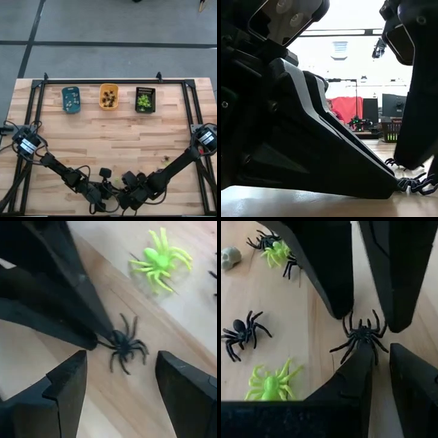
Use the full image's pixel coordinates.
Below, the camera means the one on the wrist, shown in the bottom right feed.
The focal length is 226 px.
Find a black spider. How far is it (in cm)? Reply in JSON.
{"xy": [362, 335], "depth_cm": 11.9}
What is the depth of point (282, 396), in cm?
10.3
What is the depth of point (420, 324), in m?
0.12
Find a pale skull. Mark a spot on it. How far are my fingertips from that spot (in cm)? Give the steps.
Where the fingertips would meet: at (381, 354), depth ≈ 11.0 cm
Pale skull: at (230, 256), depth ≈ 17.2 cm
Forward = object depth - fingertip depth = 17.2 - 11.0 = 6.2 cm
Right of the fingertips ≈ -11.0 cm
Down from the fingertips ≈ -6.4 cm
Distance = √(forward² + right² + down²) = √(6.2² + (-11.0)² + (-6.4)²) = 14.2 cm
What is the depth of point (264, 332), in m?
0.13
